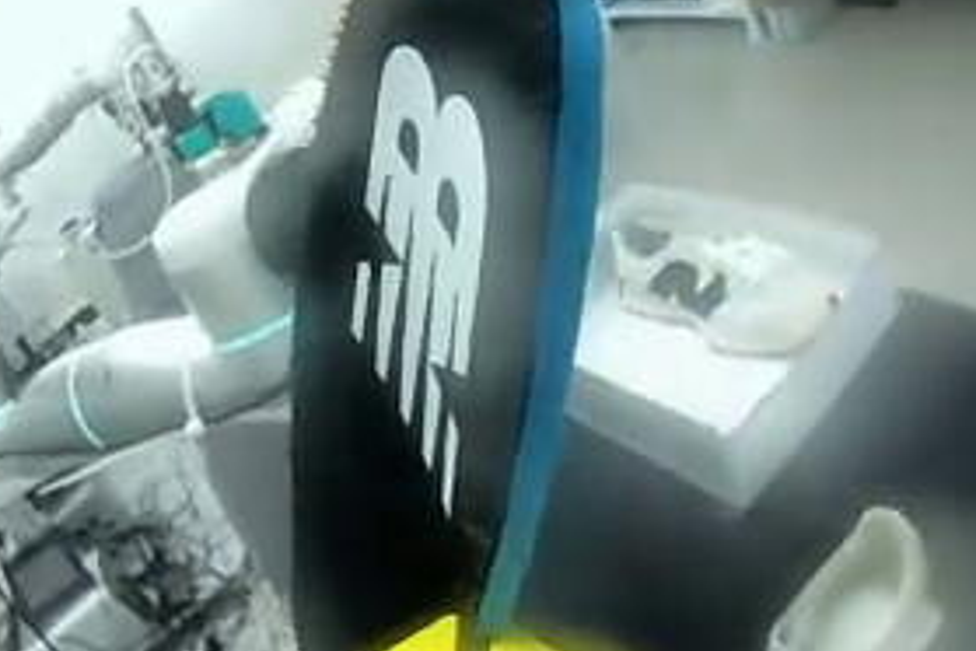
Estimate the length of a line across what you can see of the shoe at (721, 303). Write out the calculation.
Real span ≈ 11.6 cm
Edge pixels: (717, 348), (729, 240)
Apparent span = √((729 - 717)² + (348 - 240)²) = 109 px
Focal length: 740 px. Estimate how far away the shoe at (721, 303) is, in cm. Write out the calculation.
Depth = focal length × real span / apparent span = 740 × 11.6 / 109 = 78.8 cm
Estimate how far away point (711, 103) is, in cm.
303.1
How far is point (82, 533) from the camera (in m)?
2.169
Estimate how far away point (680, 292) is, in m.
0.787
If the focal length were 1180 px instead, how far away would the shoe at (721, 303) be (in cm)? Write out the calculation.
Depth = focal length × real span / apparent span = 1180 × 11.6 / 109 = 125.6 cm
